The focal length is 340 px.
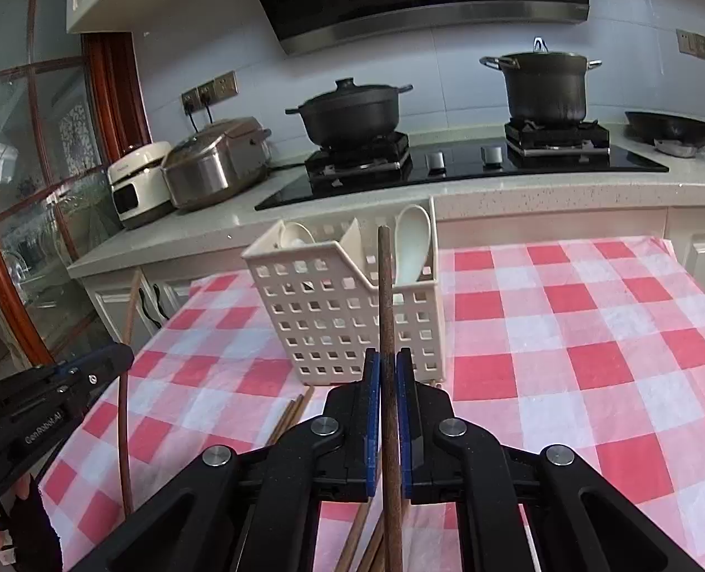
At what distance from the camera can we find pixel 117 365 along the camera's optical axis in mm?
181

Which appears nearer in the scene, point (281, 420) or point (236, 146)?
point (281, 420)

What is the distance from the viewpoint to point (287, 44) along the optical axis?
82.2 centimetres

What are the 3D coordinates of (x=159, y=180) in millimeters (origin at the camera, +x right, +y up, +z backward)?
(-617, 326, -928)

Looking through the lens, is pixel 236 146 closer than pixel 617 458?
No

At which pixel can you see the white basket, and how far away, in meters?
(350, 320), 0.275 meters

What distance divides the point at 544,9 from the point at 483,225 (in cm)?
74.0

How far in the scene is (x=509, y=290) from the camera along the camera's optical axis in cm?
39.0

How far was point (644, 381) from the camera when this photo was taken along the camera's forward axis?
0.212m

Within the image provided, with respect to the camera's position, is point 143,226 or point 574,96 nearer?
point 574,96

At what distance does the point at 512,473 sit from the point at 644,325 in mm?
334

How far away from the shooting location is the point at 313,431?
79 mm

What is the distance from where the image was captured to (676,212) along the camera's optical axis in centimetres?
37.9

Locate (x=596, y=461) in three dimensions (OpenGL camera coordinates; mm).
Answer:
(170, -129, -176)

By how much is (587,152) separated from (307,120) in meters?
0.617

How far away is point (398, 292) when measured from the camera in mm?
251

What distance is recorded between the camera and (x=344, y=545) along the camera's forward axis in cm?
18.2

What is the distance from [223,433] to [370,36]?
1.065m
